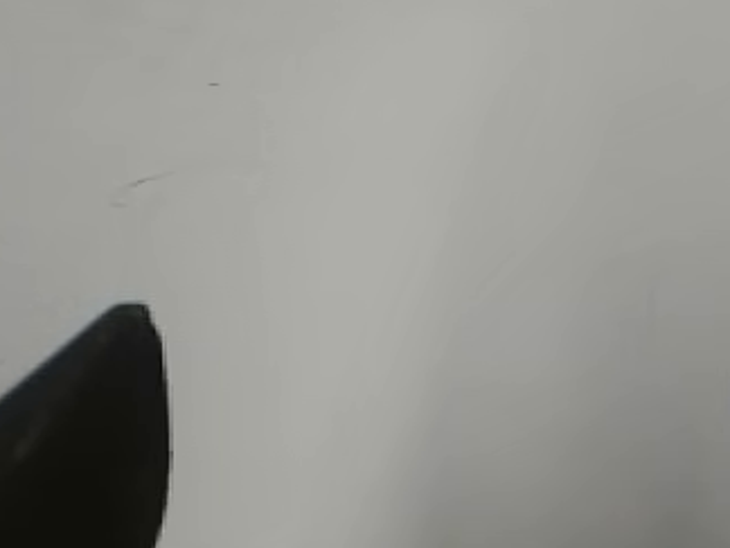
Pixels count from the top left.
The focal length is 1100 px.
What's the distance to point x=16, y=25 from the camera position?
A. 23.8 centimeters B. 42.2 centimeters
B

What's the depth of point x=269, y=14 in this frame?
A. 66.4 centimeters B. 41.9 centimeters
B

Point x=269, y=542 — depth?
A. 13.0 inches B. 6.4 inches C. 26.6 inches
A

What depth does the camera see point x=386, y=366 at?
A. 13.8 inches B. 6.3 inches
A

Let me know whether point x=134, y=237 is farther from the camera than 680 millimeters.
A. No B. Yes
A

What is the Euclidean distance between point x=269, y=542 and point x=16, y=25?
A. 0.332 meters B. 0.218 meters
B

